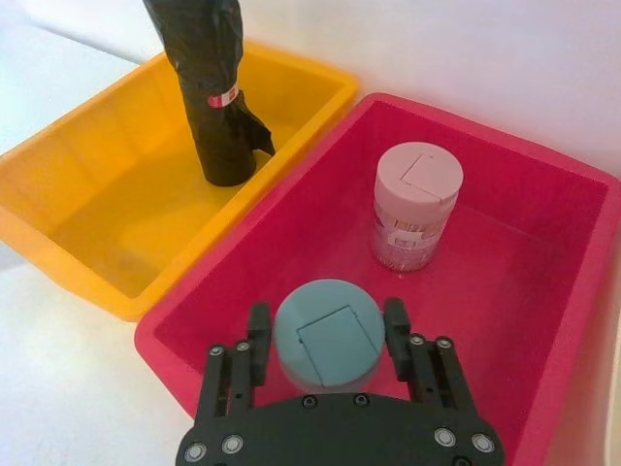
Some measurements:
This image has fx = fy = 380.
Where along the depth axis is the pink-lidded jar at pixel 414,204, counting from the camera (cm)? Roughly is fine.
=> 21 centimeters
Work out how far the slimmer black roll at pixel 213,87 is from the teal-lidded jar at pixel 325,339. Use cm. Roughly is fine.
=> 18 centimeters
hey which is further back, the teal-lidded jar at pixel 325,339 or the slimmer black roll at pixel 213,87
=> the slimmer black roll
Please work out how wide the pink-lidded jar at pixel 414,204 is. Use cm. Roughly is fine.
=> 5 centimeters
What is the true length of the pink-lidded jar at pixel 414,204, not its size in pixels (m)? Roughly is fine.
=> 0.09 meters
